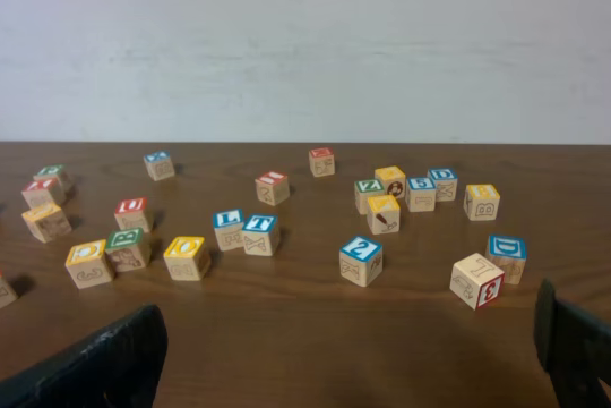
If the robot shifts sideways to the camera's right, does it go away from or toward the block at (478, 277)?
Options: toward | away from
toward
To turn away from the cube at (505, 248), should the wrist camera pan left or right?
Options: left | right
left
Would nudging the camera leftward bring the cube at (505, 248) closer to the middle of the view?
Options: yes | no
no
